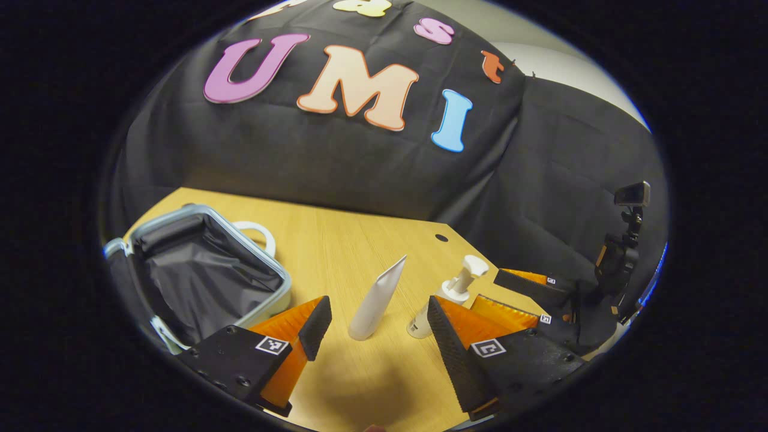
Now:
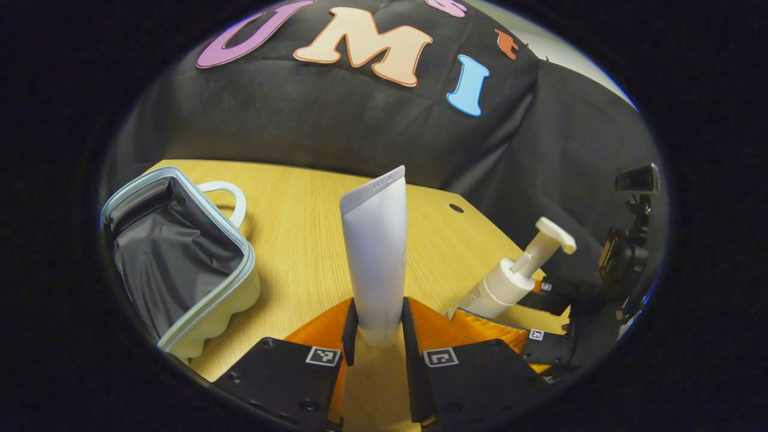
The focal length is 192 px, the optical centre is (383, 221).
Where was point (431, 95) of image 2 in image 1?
[417, 136]
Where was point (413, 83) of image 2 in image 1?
[400, 127]
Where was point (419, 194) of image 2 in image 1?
[408, 227]
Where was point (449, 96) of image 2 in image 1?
[433, 136]
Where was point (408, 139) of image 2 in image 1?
[398, 178]
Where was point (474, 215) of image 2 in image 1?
[458, 242]
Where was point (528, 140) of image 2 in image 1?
[511, 167]
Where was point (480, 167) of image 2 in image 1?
[466, 197]
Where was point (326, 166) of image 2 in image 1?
[329, 204]
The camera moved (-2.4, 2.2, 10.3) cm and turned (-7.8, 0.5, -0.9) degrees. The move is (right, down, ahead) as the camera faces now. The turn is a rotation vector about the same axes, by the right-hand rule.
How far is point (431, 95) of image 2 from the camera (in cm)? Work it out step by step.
Same point in image 1: (417, 136)
Lens distortion: too large to triangulate
Depth by eye ≈ 44.1 cm
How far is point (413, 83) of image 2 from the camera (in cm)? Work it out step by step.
Same point in image 1: (400, 127)
Lens distortion: too large to triangulate
Depth by eye ≈ 40.1 cm
